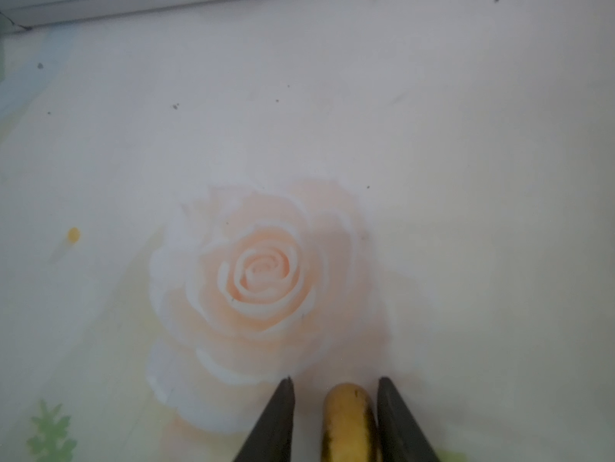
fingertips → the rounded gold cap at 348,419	0.5 inches
